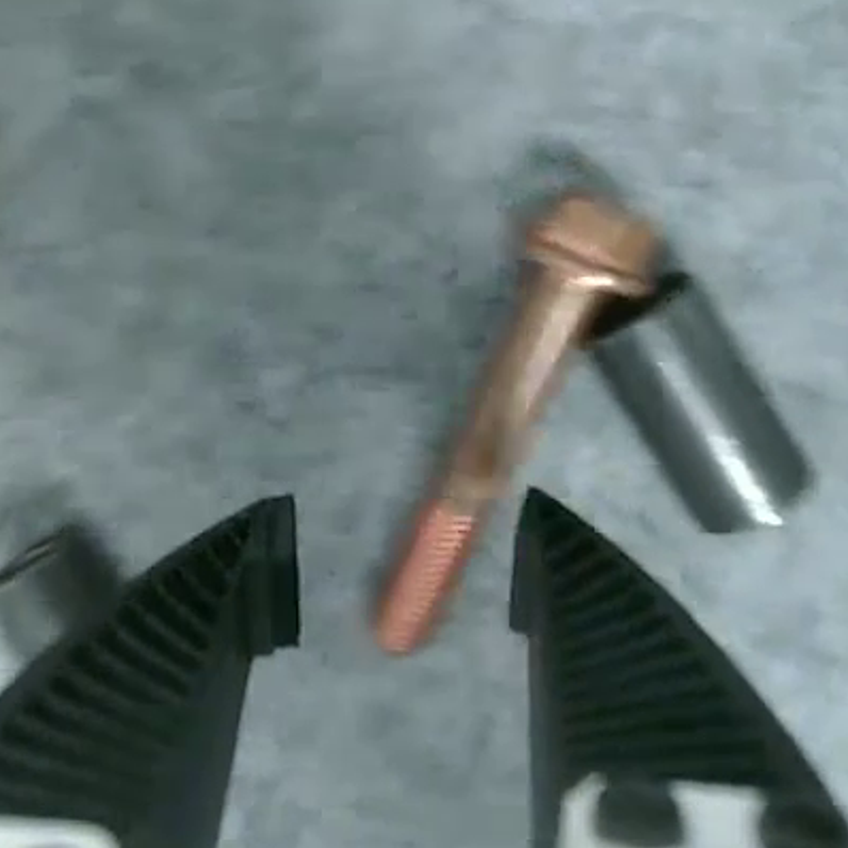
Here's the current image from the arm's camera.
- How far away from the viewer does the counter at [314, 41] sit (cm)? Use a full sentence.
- The counter at [314, 41] sits 13.9 cm from the camera.
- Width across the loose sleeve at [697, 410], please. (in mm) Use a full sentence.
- The true width of the loose sleeve at [697, 410] is 17 mm.
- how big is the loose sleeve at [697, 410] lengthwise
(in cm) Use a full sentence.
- Along its longest axis, the loose sleeve at [697, 410] measures 3.5 cm.
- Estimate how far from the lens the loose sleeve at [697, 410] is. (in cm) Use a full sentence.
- The camera sees the loose sleeve at [697, 410] at a depth of 12.9 cm.
